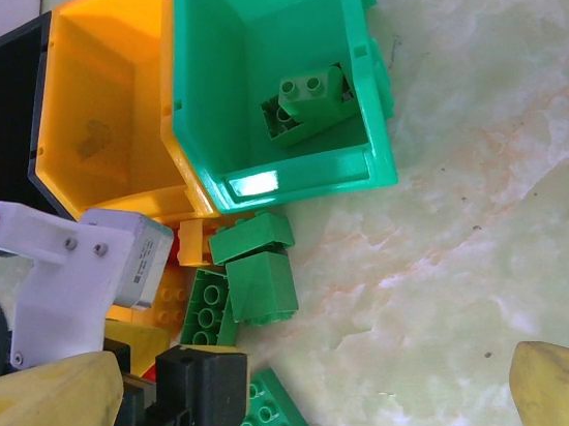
Q1. Would the centre of the photo get closer to the orange-yellow container seen at x=108, y=111 if the orange-yellow container seen at x=108, y=111 were nudged slightly leftward?
1. yes
2. no
A1. 2. no

Q2. If the two vertical halves of the frame changed places, would the part of the orange-yellow container seen at x=108, y=111 be found to the left of the centre line?
1. yes
2. no
A2. 2. no

